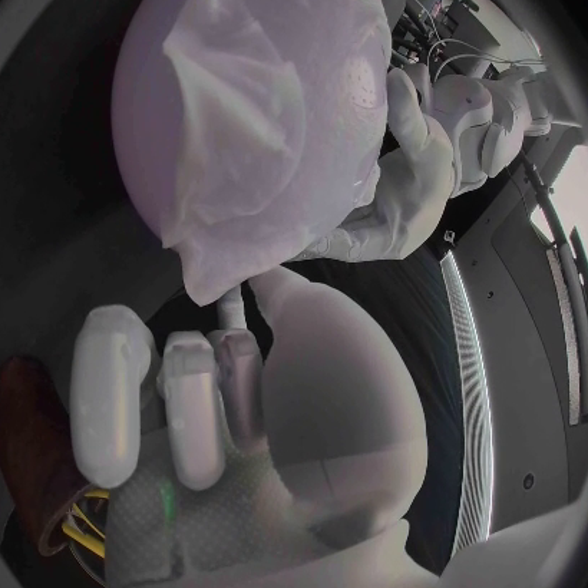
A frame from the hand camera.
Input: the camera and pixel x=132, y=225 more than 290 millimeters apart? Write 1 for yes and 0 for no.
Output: 0
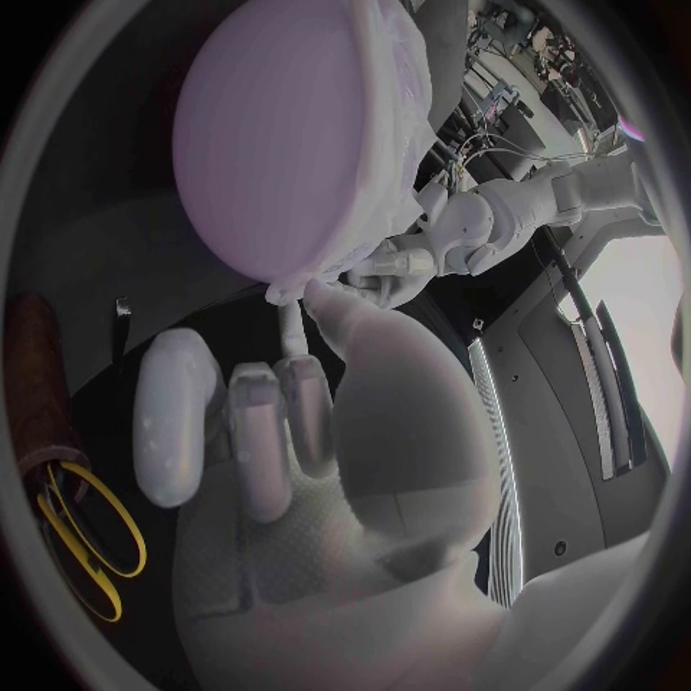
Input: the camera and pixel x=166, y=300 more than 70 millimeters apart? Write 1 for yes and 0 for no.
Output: 1
